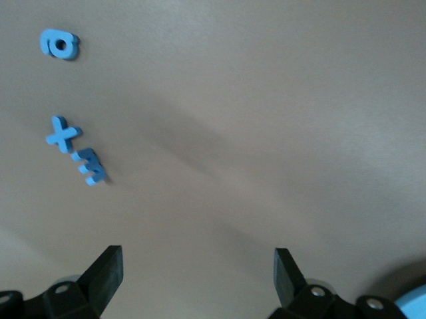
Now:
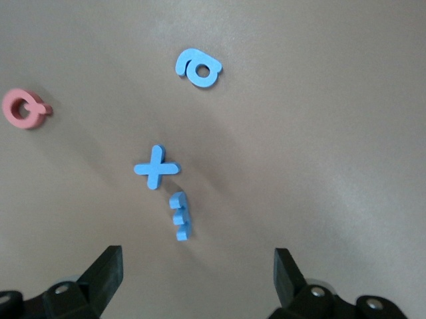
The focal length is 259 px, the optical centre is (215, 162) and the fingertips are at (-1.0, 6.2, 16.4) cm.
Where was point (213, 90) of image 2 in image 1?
[78, 58]
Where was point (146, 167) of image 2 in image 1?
[54, 136]
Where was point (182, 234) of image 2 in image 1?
[90, 180]
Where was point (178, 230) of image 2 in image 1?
[86, 177]
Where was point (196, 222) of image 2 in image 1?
[108, 170]
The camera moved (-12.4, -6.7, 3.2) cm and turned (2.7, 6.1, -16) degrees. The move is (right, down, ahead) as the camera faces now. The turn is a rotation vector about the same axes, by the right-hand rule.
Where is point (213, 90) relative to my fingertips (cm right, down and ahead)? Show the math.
In image 1: (78, 58)
Lens distortion: small
Corrected for the turn = (78, 58) rotated by (-2.7, -6.1, 16) degrees = (79, 28)
Parallax in x = 79 - 213 = -134 px
Pixels from centre = 79 - 215 = -136 px
Depth = (focal length * move right - pixels from centre * move ahead) / parallax = (259 * (-12.4) - (-136) * 3.2) / (-134) = (-3211.6 - (-435.2)) / (-134) = -2776.4 / (-134) = 20.7 cm
Right of the camera = (x - centre x) * depth / focal length = (213 - 215) * 20.7 / 259 = -0.2 cm
Down from the camera = (y - centre y) * depth / focal length = (90 - 162) * 20.7 / 259 = -5.8 cm
From the fingertips = (right, down, depth) - fingertips = (-0.2, -5.8, 20.7) - (-1.0, 6.2, 16.4) = (0.8, -12.0, 4.3) cm
Would closing now pinch that exact spot? no
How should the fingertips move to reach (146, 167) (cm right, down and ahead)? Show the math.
In image 1: (54, 136)
Lens distortion: small
Corrected for the turn = (54, 136) rotated by (-2.7, -6.1, 16) degrees = (28, 97)
Parallax in x = 28 - 146 = -118 px
Pixels from centre = 28 - 215 = -187 px
Depth = (focal length * move right - pixels from centre * move ahead) / parallax = (259 * (-12.4) - (-187) * 3.2) / (-118) = (-3211.6 - (-598.4)) / (-118) = -2613.2 / (-118) = 22.1 cm
Right of the camera = (x - centre x) * depth / focal length = (146 - 215) * 22.1 / 259 = -5.9 cm
Down from the camera = (y - centre y) * depth / focal length = (167 - 162) * 22.1 / 259 = 0.4 cm
From the fingertips = (right, down, depth) - fingertips = (-5.9, 0.4, 22.1) - (-1.0, 6.2, 16.4) = (-4.9, -5.8, 5.7) cm
Would closing now pinch that exact spot? no
